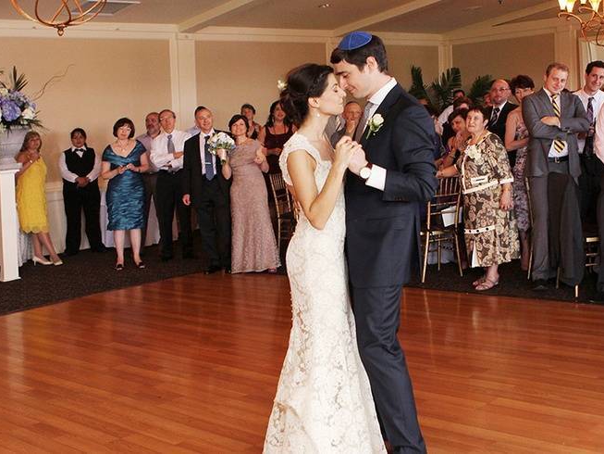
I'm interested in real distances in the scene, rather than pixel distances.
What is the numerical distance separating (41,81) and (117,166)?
208 cm

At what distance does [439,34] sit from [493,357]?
12.0 metres

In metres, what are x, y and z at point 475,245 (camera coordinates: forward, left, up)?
(8.23, -1.46, -0.15)

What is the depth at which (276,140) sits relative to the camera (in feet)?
38.3

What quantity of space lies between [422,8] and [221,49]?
2.86 meters

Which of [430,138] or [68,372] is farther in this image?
[68,372]

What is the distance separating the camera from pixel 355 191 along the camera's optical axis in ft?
12.8

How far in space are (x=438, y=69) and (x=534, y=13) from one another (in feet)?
7.35

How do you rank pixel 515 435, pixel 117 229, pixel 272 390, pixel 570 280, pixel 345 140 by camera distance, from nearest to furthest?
1. pixel 345 140
2. pixel 515 435
3. pixel 272 390
4. pixel 570 280
5. pixel 117 229

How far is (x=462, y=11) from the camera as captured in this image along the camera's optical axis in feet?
49.9

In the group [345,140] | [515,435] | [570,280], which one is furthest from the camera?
[570,280]

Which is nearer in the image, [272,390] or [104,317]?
[272,390]

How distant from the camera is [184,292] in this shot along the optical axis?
29.1 feet

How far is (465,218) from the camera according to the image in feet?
27.3

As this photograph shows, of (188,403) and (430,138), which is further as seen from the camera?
(188,403)

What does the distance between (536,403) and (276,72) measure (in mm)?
10104

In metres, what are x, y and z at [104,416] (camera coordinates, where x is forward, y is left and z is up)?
(5.12, 1.03, -0.99)

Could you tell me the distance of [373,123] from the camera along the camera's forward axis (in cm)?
372

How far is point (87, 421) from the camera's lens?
199 inches

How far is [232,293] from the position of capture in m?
8.70

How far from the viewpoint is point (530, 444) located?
14.3 ft

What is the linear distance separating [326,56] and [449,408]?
10.8 metres

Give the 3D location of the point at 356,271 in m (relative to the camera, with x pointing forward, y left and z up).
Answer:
(3.88, -0.22, -0.18)
